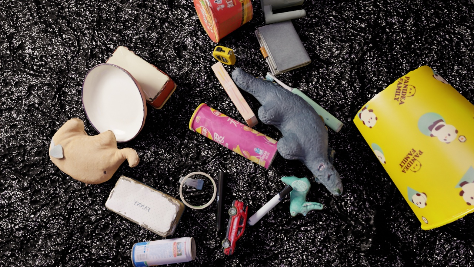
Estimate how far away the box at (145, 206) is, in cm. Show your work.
Edge pixels: (112, 190), (178, 221)
Real size ≈ 17.2 cm
Size in pixels = √((178 - 112)² + (221 - 190)²) = 73 px
Focal length ≈ 340 px
Distance from the camera = focal length × real size / size in pixels = 340 × 17.2 / 73 = 80.1 cm
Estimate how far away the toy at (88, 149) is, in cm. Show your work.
Edge pixels: (71, 118), (132, 167)
Real size ≈ 18.8 cm
Size in pixels = √((132 - 71)² + (167 - 118)²) = 78 px
Distance from the camera = focal length × real size / size in pixels = 340 × 18.8 / 78 = 81.9 cm
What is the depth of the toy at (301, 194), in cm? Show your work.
Edge pixels: (293, 176), (304, 215)
Real size ≈ 9.2 cm
Size in pixels = √((304 - 293)² + (215 - 176)²) = 41 px
Distance from the camera = focal length × real size / size in pixels = 340 × 9.2 / 41 = 76.3 cm
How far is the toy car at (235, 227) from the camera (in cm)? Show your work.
Edge pixels: (240, 201), (229, 255)
Real size ≈ 12.1 cm
Size in pixels = √((240 - 229)² + (255 - 201)²) = 55 px
Distance from the camera = focal length × real size / size in pixels = 340 × 12.1 / 55 = 74.8 cm
